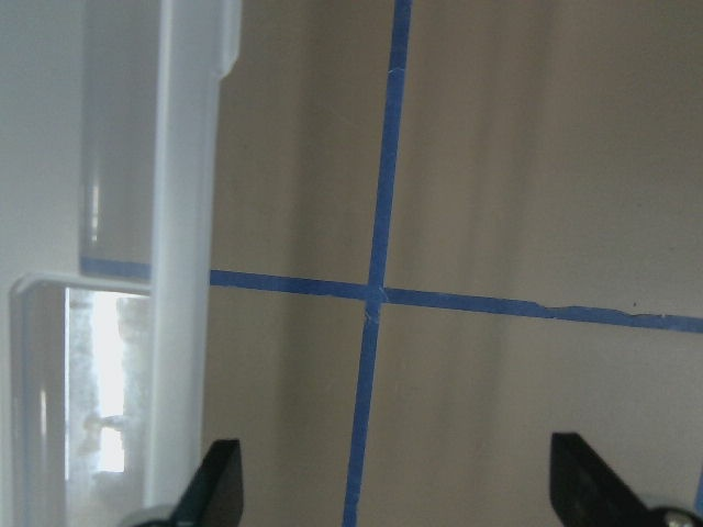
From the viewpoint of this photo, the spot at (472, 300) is 12.7 inches away.
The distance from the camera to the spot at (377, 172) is 12.2 inches.
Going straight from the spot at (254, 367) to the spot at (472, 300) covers 5.8 inches.
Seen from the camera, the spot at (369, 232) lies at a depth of 12.5 inches.
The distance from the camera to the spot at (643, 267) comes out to 12.6 inches.
